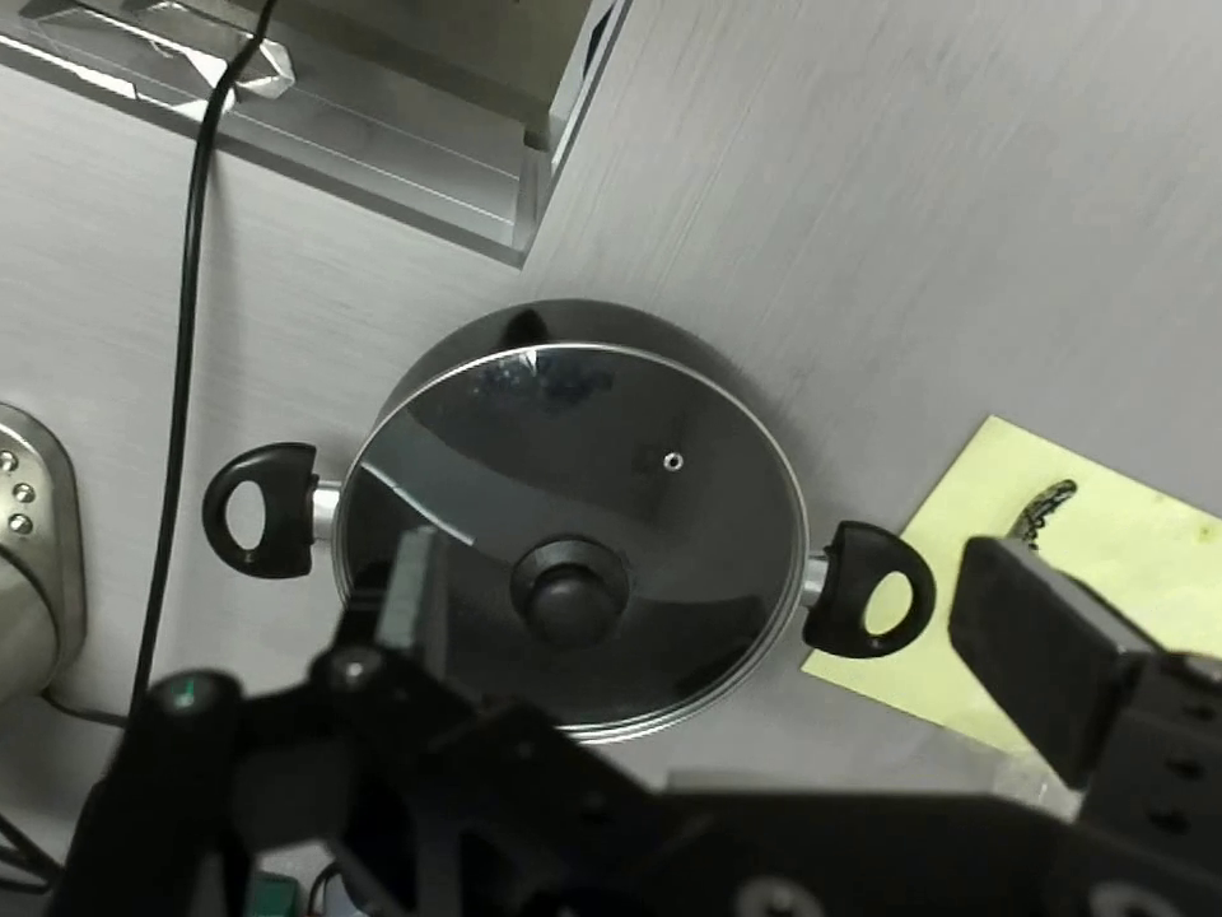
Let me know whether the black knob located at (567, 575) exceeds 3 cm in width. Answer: Yes
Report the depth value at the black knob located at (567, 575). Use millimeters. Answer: I'd estimate 446 mm.
